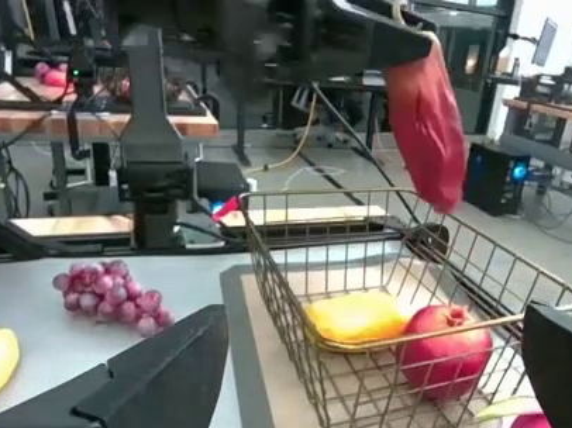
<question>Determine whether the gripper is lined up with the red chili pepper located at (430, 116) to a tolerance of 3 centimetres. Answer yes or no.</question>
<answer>No</answer>
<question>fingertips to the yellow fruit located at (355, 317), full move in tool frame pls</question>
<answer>0.2 centimetres to the right, 14.5 centimetres down and 26.5 centimetres forward</answer>
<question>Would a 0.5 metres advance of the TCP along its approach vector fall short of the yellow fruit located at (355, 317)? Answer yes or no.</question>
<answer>No</answer>
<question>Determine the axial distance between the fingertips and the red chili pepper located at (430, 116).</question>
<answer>18.8 centimetres</answer>
